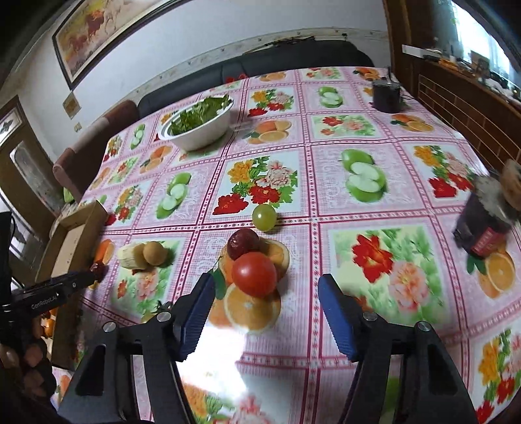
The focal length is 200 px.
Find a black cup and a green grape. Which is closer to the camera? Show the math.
Black cup: at (385, 94), depth ≈ 25.1 cm
Green grape: at (264, 217), depth ≈ 17.6 cm
Comparison: 17.6 < 25.1
Closer to the camera: green grape
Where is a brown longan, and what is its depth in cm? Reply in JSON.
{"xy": [154, 252], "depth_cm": 18.0}
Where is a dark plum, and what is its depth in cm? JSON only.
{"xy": [243, 242], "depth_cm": 15.6}
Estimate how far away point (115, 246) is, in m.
0.234
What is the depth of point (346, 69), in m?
0.360
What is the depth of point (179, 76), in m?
1.229
